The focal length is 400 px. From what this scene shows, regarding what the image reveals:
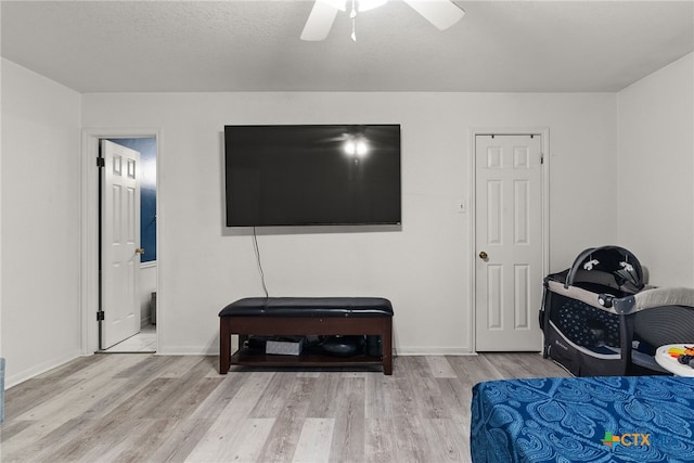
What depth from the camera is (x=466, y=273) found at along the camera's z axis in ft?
12.2

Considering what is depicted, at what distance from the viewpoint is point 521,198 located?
12.3 ft

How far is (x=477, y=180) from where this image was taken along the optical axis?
3.74 meters

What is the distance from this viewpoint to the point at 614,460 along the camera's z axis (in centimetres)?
92

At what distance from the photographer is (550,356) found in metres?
3.52

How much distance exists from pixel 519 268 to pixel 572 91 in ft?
5.63

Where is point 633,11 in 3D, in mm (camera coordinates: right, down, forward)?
(1683, -1292, 2318)

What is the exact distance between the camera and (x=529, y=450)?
0.96 metres

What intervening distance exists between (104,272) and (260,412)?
92.9 inches

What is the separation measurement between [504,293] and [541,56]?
206cm

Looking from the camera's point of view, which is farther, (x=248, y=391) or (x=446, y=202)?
(x=446, y=202)

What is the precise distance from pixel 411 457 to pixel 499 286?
2.16 meters

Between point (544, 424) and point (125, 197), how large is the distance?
4374mm

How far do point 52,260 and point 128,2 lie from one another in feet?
7.58

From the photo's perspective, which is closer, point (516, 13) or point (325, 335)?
point (516, 13)

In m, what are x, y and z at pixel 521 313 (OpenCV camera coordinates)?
(1.65, 0.78, 3.75)

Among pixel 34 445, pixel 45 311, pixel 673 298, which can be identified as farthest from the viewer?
pixel 45 311

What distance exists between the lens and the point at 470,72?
3236mm

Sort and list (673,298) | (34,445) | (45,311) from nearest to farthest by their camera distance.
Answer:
1. (34,445)
2. (673,298)
3. (45,311)

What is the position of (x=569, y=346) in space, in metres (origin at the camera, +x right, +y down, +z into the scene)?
(1.77, 0.91, 3.14)

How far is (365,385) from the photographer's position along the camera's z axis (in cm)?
299

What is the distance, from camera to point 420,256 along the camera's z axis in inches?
147
